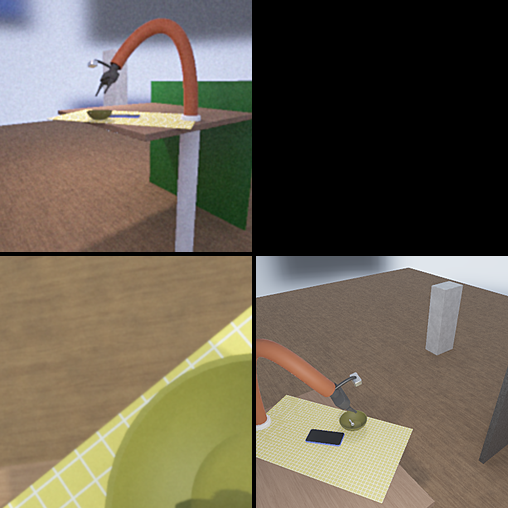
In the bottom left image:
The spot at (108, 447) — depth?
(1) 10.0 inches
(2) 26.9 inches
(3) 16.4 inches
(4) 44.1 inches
(1) 10.0 inches
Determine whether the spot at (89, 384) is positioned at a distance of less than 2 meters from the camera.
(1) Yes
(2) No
(1) Yes
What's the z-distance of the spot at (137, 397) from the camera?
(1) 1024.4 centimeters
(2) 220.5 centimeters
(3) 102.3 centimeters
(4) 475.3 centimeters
(3) 102.3 centimeters
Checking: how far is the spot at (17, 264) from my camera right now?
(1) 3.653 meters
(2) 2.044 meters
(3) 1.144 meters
(3) 1.144 meters
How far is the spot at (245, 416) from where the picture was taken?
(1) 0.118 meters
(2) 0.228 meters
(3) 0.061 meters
(2) 0.228 meters
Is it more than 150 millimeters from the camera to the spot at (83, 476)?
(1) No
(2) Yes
(2) Yes
